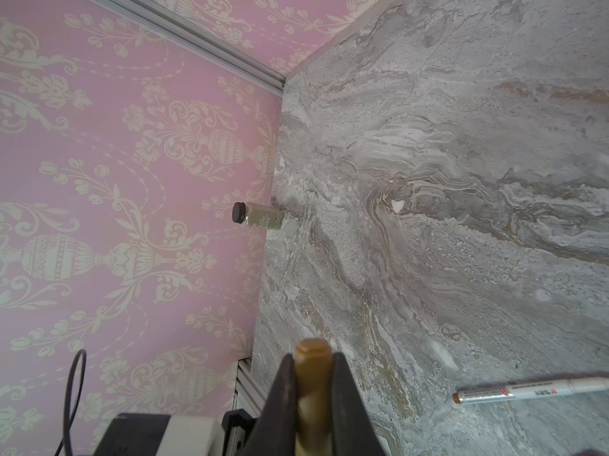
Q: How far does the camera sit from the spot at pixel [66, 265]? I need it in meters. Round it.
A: Roughly 0.50 m from the viewpoint.
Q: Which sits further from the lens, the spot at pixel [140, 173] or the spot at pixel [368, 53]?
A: The spot at pixel [140, 173], I'd say.
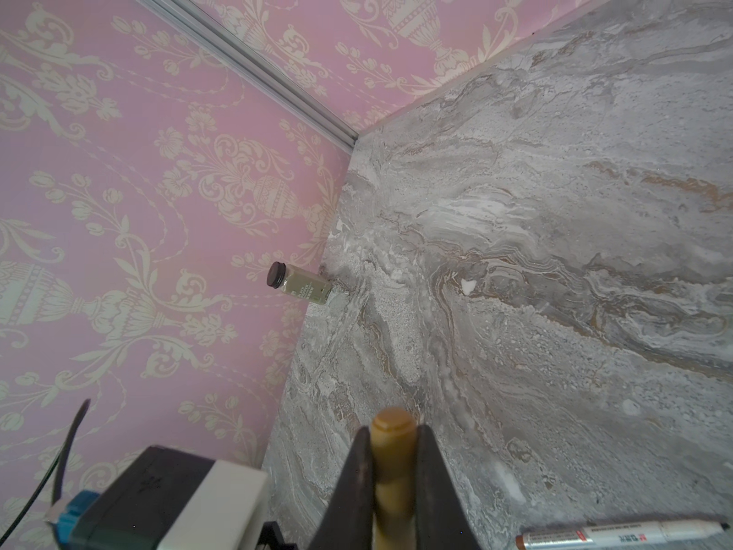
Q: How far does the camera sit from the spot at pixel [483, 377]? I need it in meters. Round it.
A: Roughly 0.30 m from the viewpoint.
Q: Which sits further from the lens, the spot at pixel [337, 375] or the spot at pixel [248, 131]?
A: The spot at pixel [248, 131], I'd say.
